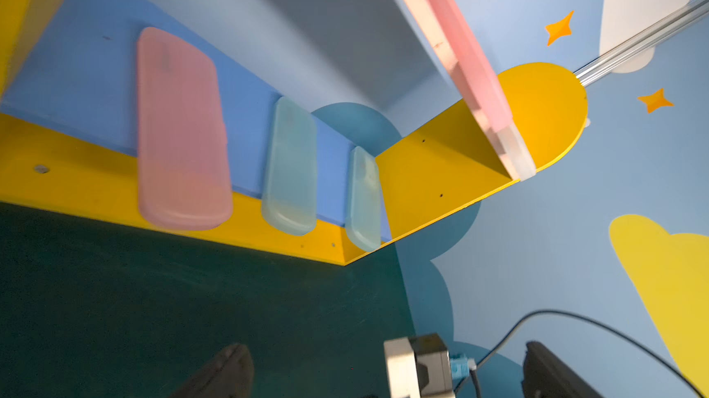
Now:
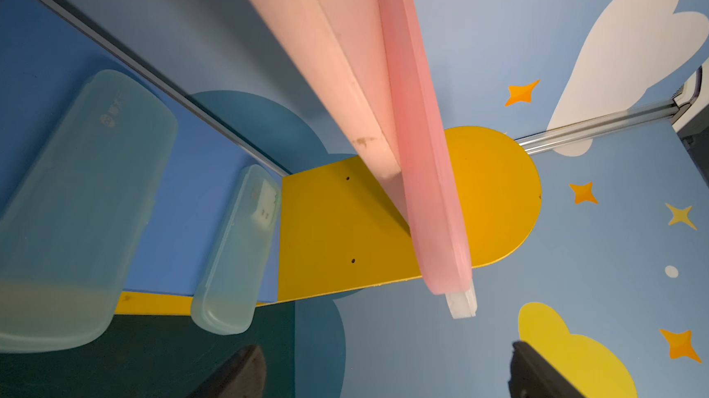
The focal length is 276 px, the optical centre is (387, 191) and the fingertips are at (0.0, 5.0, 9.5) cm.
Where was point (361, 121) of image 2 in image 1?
[435, 32]
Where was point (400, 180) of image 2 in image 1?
[458, 67]
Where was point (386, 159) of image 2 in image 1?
[450, 55]
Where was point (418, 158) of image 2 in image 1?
[465, 50]
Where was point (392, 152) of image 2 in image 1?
[451, 49]
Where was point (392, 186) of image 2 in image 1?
[455, 73]
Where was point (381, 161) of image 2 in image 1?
[448, 57]
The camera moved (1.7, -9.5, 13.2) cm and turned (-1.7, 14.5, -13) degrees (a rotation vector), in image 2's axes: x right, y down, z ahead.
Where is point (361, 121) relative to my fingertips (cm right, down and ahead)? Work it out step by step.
Same point in image 1: (435, 32)
Lens distortion: small, but non-square pixels can throw off triangulation
Depth by eye ≈ 8.9 cm
Right of the camera ≈ -0.8 cm
Down from the camera ≈ -2.1 cm
Offset = (right, down, depth) − fingertips = (-0.8, -2.1, 8.9) − (0.0, 5.0, 9.5) = (-0.8, -7.1, -0.6) cm
If I closed now, would that point be between the fingertips? no
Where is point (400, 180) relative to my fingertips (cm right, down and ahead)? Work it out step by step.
Same point in image 1: (458, 67)
Lens distortion: small, but non-square pixels can throw off triangulation
Depth by eye ≈ 12.7 cm
Right of the camera = (x − centre x) × depth / focal length = (400 − 387) × 12.7 / 276 = 0.6 cm
Down from the camera = (y − centre y) × depth / focal length = (180 − 191) × 12.7 / 276 = -0.5 cm
Offset = (right, down, depth) − fingertips = (0.6, -0.5, 12.7) − (0.0, 5.0, 9.5) = (0.6, -5.5, 3.2) cm
If I closed now, would that point be between the fingertips? no
